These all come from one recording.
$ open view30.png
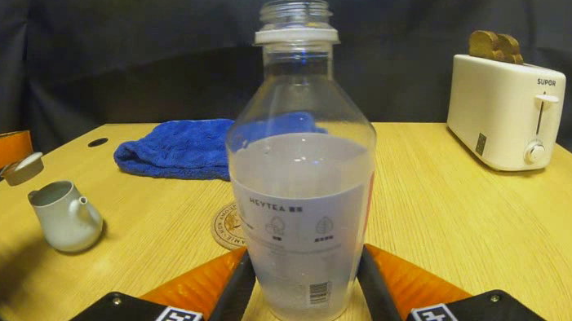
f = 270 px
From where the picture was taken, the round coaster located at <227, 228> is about 24.7cm away.
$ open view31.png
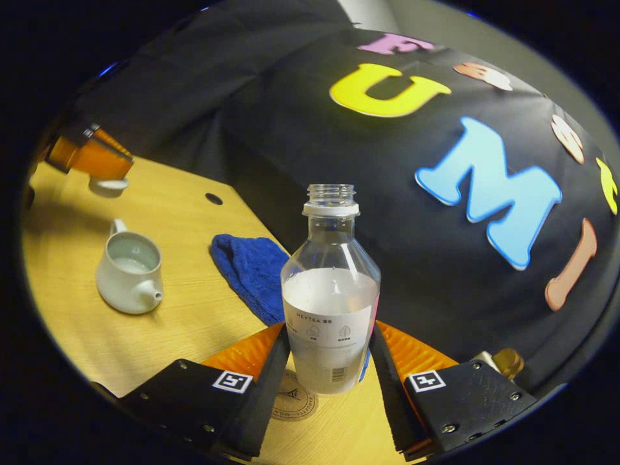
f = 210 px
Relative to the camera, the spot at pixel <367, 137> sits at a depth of 50.6cm.
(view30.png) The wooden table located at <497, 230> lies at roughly 17.9cm from the camera.
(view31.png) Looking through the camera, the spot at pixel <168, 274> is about 24.1cm away.
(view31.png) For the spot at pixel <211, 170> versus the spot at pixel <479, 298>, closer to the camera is the spot at pixel <479, 298>.
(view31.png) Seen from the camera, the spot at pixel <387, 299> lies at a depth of 44.4cm.
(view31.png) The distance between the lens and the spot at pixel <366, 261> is 10.9cm.
